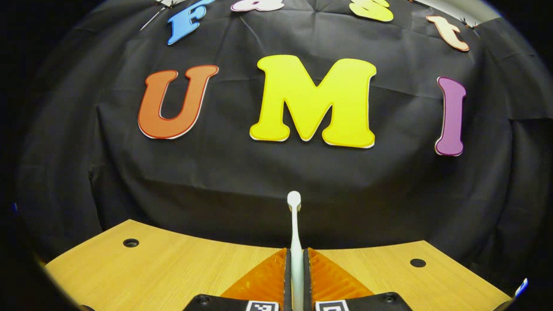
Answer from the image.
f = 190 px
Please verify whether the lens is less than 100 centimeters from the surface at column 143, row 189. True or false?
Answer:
True.
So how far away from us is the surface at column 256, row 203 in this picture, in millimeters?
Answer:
Approximately 486 millimeters.
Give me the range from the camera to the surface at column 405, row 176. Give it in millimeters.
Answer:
It's roughly 443 millimeters from the lens.
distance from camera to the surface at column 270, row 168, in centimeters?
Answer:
Maybe 48.7 centimeters.
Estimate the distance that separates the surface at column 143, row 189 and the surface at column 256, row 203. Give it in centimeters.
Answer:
I get 39.9 centimeters.
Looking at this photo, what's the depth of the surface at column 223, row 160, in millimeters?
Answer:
It's about 502 millimeters away.
